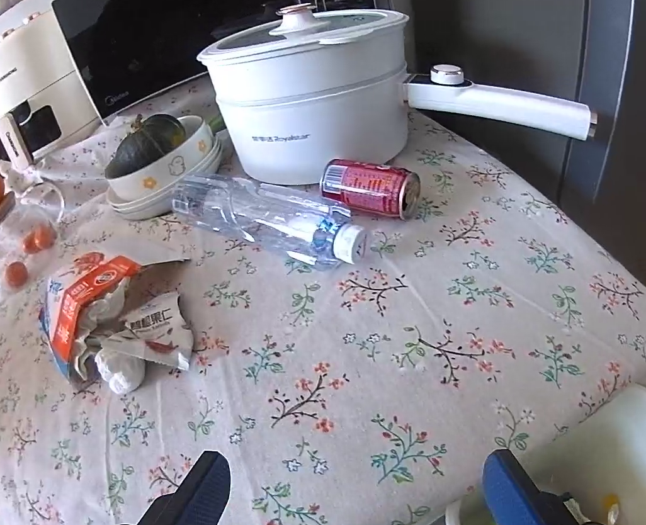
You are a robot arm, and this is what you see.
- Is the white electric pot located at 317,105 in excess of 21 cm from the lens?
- Yep
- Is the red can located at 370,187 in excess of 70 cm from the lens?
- Nope
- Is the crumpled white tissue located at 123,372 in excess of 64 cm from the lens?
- Nope
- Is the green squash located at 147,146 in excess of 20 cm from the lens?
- Yep
